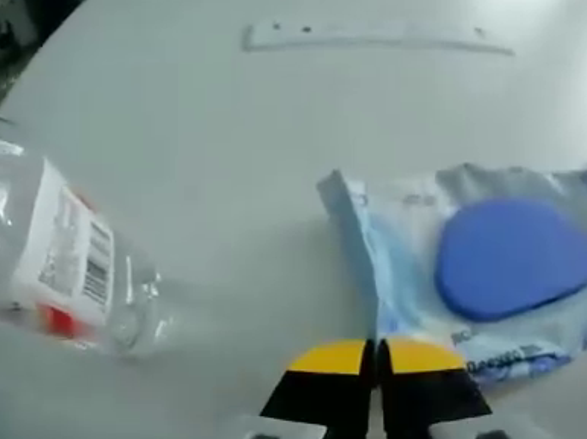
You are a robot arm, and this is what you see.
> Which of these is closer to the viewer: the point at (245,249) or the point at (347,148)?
the point at (245,249)
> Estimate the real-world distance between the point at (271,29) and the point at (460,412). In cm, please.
34.5 centimeters
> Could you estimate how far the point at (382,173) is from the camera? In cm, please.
19.8 centimeters
